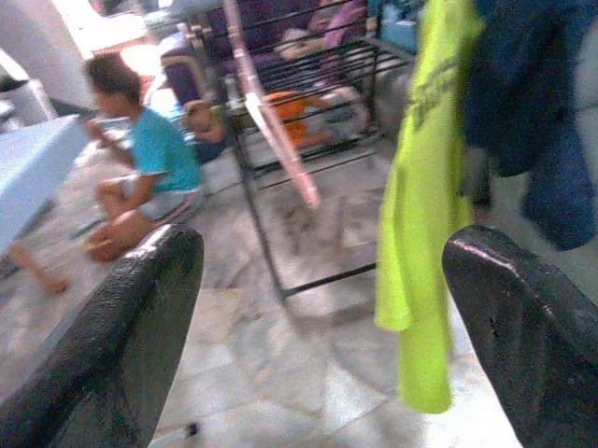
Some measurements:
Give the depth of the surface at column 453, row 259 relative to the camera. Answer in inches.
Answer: The camera is 3.6in from the surface at column 453, row 259.
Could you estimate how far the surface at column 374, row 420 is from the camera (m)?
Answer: The depth is 0.825m.
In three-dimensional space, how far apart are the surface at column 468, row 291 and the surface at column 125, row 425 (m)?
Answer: 0.075m or so.
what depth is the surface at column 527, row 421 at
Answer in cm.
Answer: The depth is 7.0cm.
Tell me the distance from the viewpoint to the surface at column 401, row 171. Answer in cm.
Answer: 40.9cm or so.
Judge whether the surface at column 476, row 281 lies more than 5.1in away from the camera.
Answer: no
